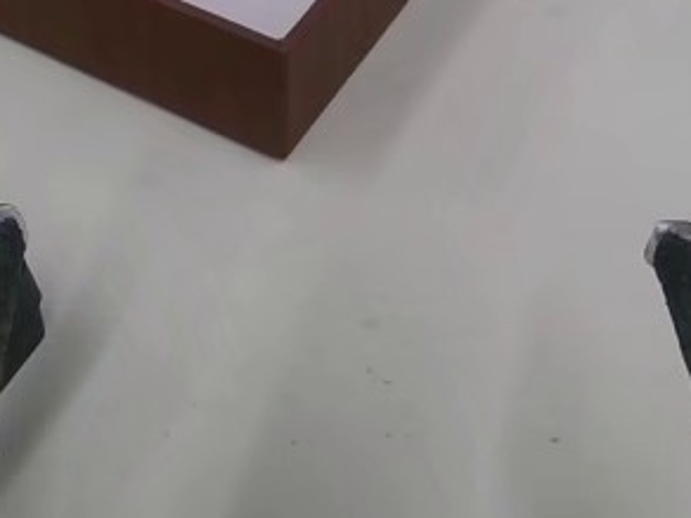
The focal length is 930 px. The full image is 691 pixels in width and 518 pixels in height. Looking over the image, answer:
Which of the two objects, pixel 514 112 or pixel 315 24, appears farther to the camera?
pixel 514 112

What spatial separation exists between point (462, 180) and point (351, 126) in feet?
0.087

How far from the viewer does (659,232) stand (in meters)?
0.107

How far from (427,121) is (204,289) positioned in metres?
0.064

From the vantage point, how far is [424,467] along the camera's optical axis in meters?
0.153

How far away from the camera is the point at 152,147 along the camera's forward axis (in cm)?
19.0

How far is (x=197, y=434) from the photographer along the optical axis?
154mm

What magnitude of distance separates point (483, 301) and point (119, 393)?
0.067 m

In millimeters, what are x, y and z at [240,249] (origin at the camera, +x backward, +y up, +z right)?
(-176, 2, -20)

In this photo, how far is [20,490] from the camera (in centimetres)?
14.6

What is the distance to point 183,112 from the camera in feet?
0.638

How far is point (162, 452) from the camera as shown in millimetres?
152

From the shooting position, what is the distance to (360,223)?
0.182 metres

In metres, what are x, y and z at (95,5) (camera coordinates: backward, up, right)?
(-0.182, 0.052, -0.051)

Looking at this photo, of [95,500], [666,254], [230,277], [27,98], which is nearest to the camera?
[666,254]

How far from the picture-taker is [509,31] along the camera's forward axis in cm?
22.0

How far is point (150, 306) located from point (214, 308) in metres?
0.012

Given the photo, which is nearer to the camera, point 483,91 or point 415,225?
point 415,225

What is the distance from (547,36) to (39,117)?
119 millimetres

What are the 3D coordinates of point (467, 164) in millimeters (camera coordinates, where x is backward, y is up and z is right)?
(-194, 20, 25)

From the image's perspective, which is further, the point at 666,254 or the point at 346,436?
the point at 346,436

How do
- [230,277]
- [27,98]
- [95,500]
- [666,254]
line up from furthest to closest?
[27,98] > [230,277] > [95,500] > [666,254]

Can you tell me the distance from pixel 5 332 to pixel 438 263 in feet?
0.319
